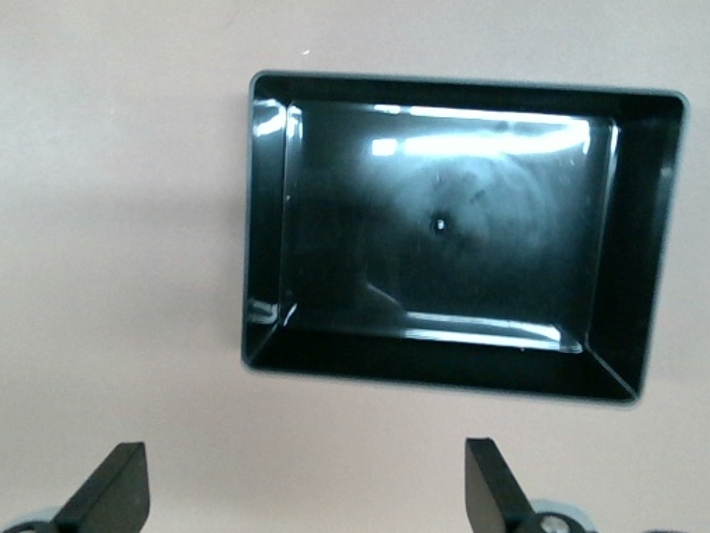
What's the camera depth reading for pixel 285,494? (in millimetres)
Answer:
~582 mm
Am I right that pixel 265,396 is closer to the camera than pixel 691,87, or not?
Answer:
no
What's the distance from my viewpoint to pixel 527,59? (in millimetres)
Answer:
~484 mm
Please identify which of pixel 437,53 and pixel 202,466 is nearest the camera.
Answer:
pixel 437,53
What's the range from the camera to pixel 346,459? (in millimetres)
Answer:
~568 mm
